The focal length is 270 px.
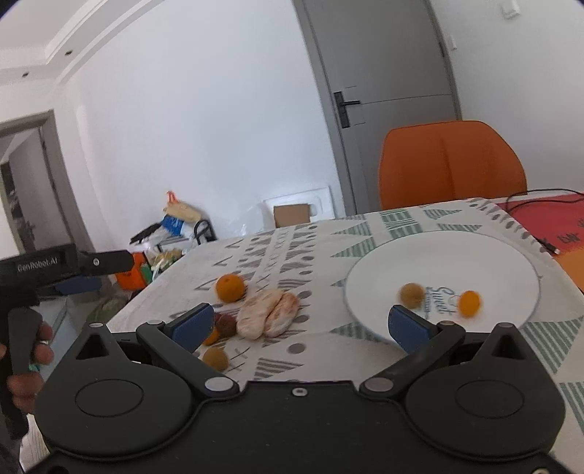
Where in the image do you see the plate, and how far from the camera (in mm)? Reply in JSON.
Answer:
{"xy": [453, 255], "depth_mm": 298}

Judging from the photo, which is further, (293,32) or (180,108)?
(180,108)

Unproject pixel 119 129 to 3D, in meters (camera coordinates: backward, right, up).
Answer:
(-1.789, -1.519, 0.948)

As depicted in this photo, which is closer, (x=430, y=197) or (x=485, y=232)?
(x=485, y=232)

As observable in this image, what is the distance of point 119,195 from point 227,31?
1653 millimetres

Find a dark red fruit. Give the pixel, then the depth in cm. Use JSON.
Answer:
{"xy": [225, 325], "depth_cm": 29.5}

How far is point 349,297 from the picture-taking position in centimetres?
25.6

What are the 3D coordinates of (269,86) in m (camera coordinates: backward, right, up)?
(-1.537, -0.197, 0.991)

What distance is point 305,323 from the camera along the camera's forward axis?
29.2cm

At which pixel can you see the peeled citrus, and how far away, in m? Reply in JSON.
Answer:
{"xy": [255, 313], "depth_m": 0.303}

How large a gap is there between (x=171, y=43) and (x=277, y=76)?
920mm

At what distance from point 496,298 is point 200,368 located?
10.88 inches

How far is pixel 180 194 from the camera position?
1.94 meters

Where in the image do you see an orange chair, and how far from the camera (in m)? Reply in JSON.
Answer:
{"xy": [451, 166], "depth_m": 0.710}

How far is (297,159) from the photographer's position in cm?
170.9

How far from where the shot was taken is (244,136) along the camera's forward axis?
66.80 inches

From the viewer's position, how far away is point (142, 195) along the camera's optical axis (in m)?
2.00

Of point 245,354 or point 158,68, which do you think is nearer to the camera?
point 245,354

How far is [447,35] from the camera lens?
1.10 meters

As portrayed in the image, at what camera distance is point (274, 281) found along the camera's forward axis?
1.261ft

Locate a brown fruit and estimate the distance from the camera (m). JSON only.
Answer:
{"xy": [215, 358], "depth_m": 0.245}

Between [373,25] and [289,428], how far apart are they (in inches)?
74.31
